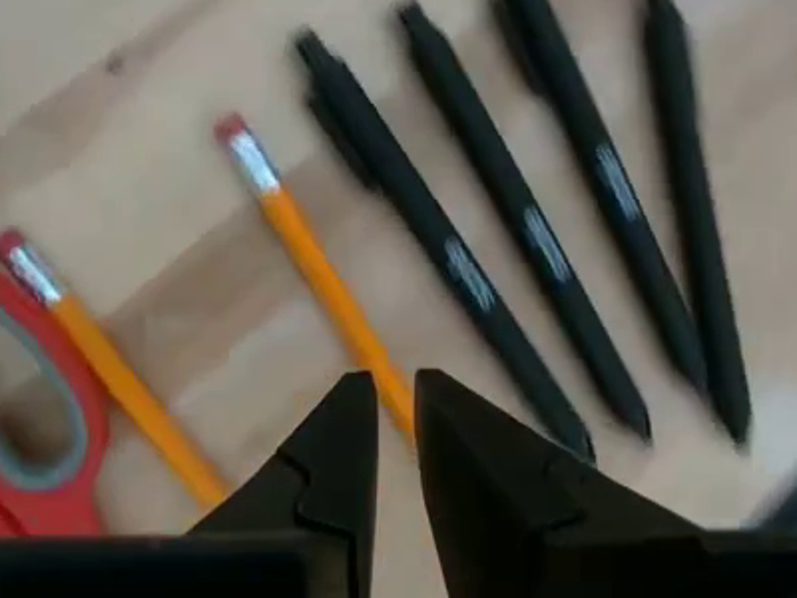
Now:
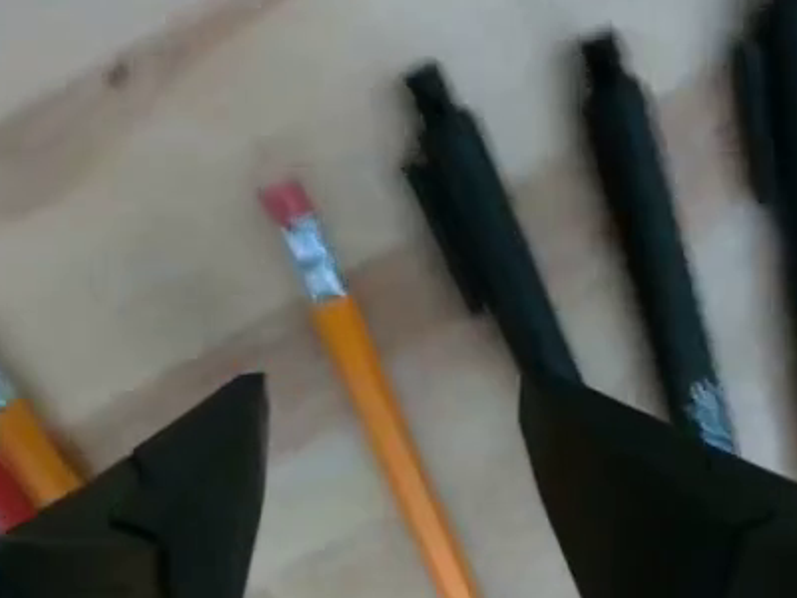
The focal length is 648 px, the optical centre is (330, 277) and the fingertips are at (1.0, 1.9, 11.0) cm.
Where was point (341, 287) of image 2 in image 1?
[280, 187]
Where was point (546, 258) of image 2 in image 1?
[412, 152]
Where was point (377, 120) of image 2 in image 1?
[284, 75]
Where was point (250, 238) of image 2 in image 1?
[214, 161]
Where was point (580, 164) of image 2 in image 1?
[417, 87]
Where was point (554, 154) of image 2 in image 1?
[400, 84]
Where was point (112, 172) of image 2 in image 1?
[118, 129]
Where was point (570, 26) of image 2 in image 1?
[390, 3]
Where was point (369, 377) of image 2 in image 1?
[311, 251]
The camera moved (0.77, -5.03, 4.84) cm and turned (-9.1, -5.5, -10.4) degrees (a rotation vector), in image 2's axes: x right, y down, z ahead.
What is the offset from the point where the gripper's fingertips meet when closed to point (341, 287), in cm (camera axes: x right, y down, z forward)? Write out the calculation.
Same point in image 1: (280, 187)
Lens distortion: small
With the camera's turn undone = (280, 187) rotated by (9.1, 5.5, 10.4) degrees = (369, 77)
Parallax in y = 77 − 287 = -210 px
Pixels from centre = 77 − 277 = -200 px
Depth = (focal length × move down − pixels from centre × move ahead) ÷ parallax = (648 × (-5.03) − (-200) × 4.84) ÷ (-210) = (-3259.44 − (-968)) ÷ (-210) = -2291.44 ÷ (-210) = 10.9 cm
Right of the camera = (x − centre x) × depth ÷ focal length = (341 − 330) × 10.9 ÷ 648 = 0.2 cm
Down from the camera = (y − centre y) × depth ÷ focal length = (287 − 277) × 10.9 ÷ 648 = 0.2 cm
From the fingertips = (right, down, depth) − fingertips = (0.2, 0.2, 10.9) − (1.0, 1.9, 11.0) = (-0.8, -1.7, -0.1) cm
If I closed now, would that point be between the fingertips? maybe
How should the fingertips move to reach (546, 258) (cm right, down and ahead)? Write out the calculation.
Same point in image 1: (412, 152)
Lens distortion: small
With the camera's turn undone = (412, 152) rotated by (9.1, 5.5, 10.4) degrees = (513, 62)
Parallax in y = 62 − 258 = -196 px
Pixels from centre = 62 − 277 = -215 px
Depth = (focal length × move down − pixels from centre × move ahead) ÷ parallax = (648 × (-5.03) − (-215) × 4.84) ÷ (-196) = (-3259.44 − (-1040.6)) ÷ (-196) = -2218.84 ÷ (-196) = 11.3 cm
Right of the camera = (x − centre x) × depth ÷ focal length = (546 − 330) × 11.3 ÷ 648 = 3.8 cm
Down from the camera = (y − centre y) × depth ÷ focal length = (258 − 277) × 11.3 ÷ 648 = -0.3 cm
From the fingertips = (right, down, depth) − fingertips = (3.8, -0.3, 11.3) − (1.0, 1.9, 11.0) = (2.8, -2.2, 0.3) cm
If I closed now, would that point be between the fingertips? no
